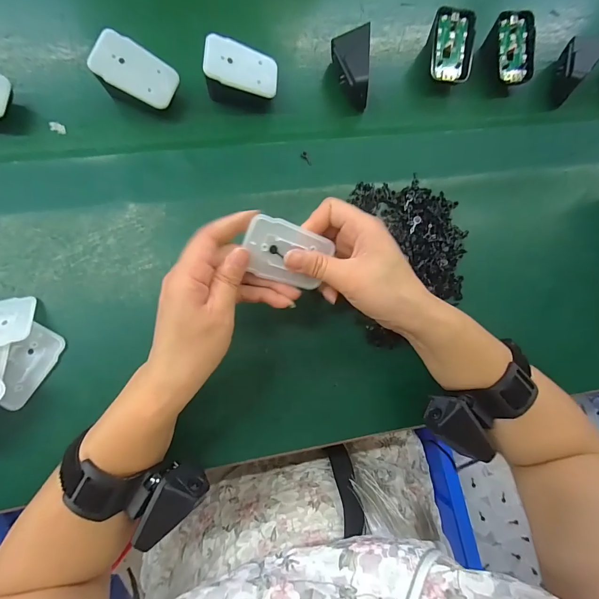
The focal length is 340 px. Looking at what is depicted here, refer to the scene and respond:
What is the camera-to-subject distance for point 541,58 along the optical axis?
40.6 centimetres

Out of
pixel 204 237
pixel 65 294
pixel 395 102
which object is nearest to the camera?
pixel 204 237

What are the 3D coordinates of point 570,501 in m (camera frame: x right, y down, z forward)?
(0.197, 0.147, 0.248)

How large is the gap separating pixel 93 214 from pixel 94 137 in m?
0.080

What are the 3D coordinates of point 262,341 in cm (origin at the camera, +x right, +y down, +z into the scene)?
(-3.5, 3.9, 31.9)

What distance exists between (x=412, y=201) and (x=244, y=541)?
1.211 feet

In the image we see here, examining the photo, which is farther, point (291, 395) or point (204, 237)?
point (291, 395)

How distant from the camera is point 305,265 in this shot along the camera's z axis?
0.252 metres

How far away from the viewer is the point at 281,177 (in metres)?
0.336

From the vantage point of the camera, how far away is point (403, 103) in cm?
37.7

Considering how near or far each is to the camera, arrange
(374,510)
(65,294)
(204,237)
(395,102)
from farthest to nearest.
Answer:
(395,102), (374,510), (65,294), (204,237)

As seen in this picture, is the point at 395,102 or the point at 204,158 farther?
the point at 395,102

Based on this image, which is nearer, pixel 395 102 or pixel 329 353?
pixel 329 353

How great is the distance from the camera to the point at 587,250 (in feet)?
1.253

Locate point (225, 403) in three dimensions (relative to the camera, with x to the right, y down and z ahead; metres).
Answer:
(-0.065, 0.092, 0.301)

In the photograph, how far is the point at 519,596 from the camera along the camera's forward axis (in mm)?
193

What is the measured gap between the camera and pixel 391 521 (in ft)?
1.098

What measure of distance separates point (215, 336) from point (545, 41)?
51.4cm

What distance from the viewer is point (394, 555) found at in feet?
0.752

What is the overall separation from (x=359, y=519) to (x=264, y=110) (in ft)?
1.357

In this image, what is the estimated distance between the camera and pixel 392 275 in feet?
0.792

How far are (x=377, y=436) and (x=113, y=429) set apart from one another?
0.329 meters

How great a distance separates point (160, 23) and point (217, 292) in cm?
61.3
